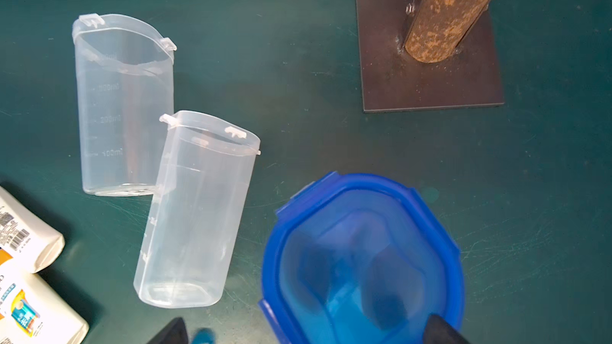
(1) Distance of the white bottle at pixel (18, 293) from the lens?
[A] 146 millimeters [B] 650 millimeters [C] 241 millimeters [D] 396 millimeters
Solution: C
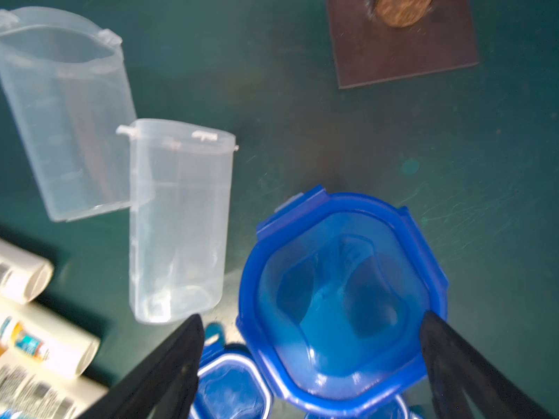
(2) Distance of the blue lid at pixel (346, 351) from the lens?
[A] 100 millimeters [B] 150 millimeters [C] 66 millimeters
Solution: A
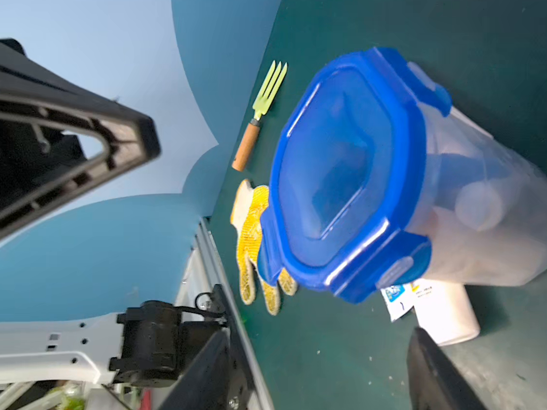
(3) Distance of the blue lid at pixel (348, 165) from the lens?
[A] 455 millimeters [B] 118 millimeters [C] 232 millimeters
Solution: B
